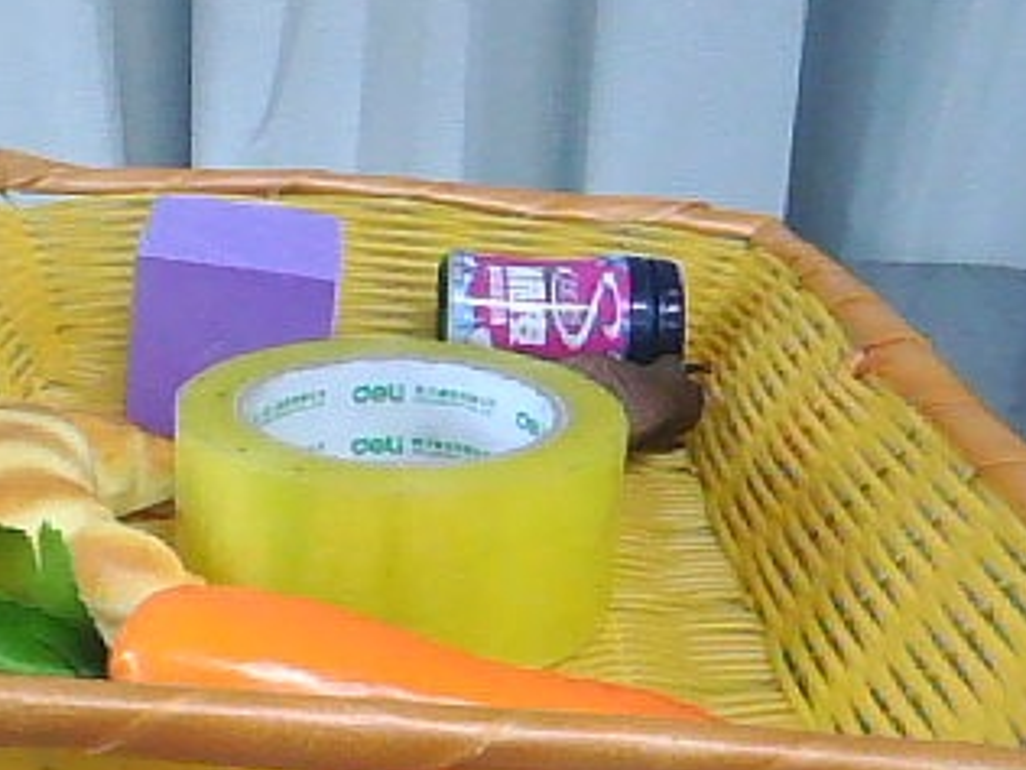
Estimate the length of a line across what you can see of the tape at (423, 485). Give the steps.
Physical size ≈ 10.1 cm
Edge pixels: (177, 459), (614, 521)
Size in pixels = sqrt((614 - 177)^2 + (521 - 459)^2) = 441 px
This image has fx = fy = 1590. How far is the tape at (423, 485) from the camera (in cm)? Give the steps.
Distance from the camera = focal length * physical size / size in pixels = 1590 * 10.1 / 441 = 36.4 cm
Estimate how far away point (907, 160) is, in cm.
73.7
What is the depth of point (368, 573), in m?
0.343
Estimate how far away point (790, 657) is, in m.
0.370
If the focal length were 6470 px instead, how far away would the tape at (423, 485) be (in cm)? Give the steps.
Distance from the camera = focal length * physical size / size in pixels = 6470 * 10.1 / 441 = 148.2 cm
